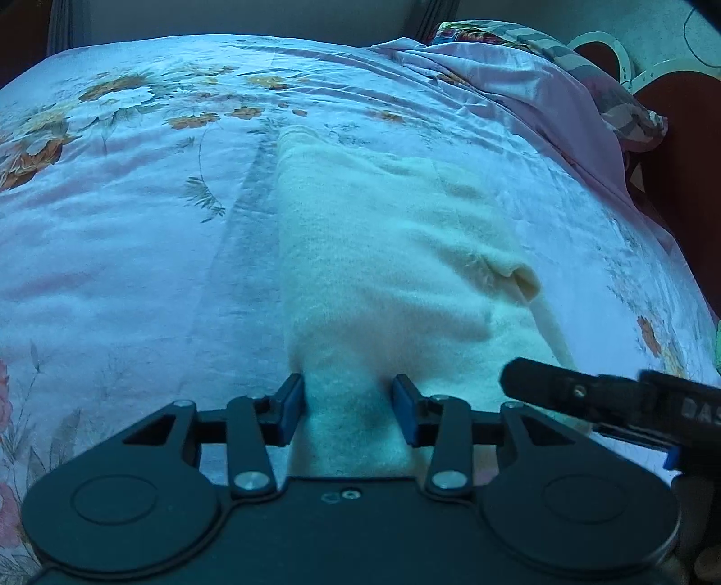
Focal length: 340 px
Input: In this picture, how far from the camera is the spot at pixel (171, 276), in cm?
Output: approx. 18.1cm
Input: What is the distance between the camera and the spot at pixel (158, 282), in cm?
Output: approx. 17.6cm
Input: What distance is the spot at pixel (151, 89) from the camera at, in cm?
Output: approx. 34.9cm
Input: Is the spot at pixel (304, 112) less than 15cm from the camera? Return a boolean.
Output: false
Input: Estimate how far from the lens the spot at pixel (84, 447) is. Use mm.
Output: approx. 105mm
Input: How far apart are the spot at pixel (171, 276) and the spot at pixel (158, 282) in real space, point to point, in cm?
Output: approx. 0.9cm
